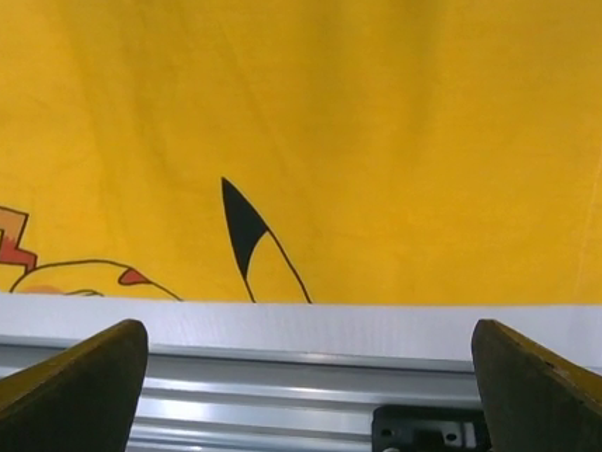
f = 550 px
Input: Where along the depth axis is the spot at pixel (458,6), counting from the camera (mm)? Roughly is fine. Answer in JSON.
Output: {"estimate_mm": 221}
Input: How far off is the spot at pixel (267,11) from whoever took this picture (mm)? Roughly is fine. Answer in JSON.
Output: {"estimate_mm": 236}
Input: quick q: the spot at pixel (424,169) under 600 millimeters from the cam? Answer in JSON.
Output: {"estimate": true}
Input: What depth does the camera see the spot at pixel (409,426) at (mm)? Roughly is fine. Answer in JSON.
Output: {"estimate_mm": 340}
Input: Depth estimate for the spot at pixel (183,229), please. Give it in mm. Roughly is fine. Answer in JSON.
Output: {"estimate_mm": 299}
